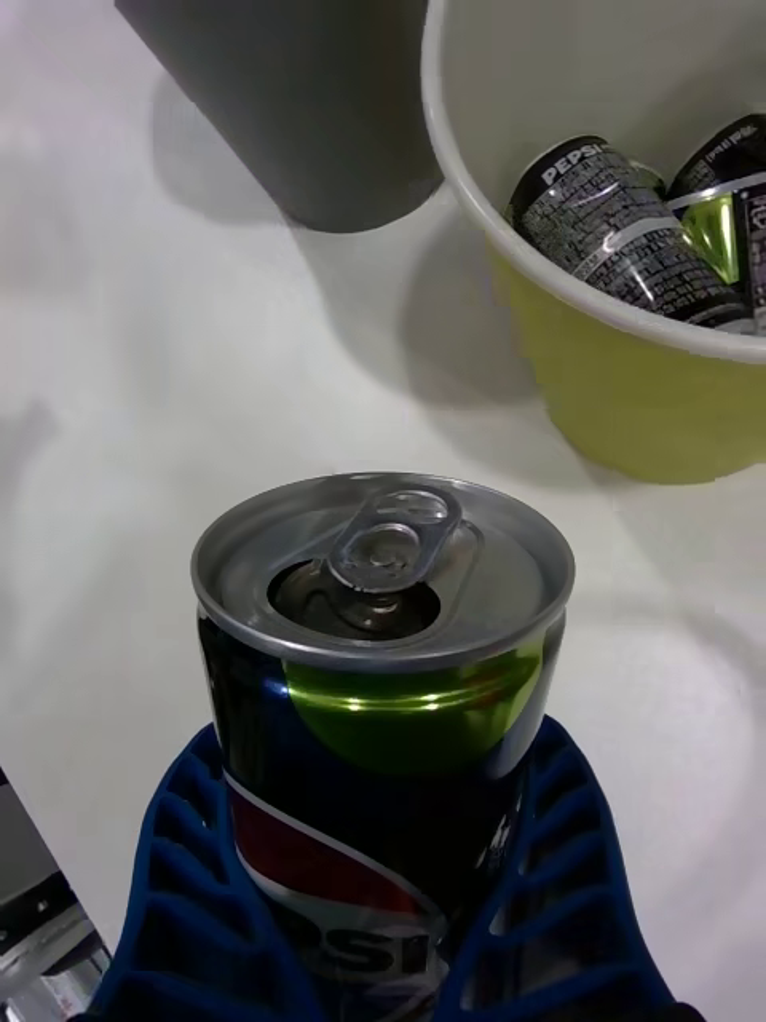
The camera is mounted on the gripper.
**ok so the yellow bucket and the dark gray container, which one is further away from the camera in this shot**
the dark gray container

